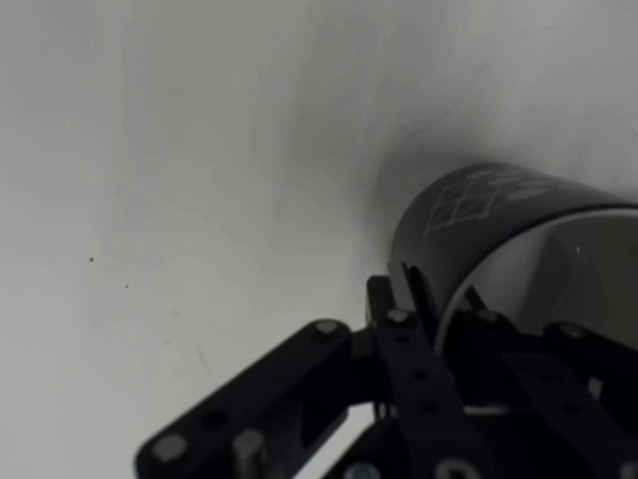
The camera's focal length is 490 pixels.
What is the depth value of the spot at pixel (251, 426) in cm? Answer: 8.8cm
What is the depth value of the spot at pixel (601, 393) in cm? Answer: 11.4cm
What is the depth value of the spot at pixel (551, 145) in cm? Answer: 20.8cm
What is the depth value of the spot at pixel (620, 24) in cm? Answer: 19.5cm
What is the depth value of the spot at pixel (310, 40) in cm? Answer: 20.5cm
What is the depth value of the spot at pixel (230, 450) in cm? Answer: 8.4cm
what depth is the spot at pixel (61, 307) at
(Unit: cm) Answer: 24.3cm
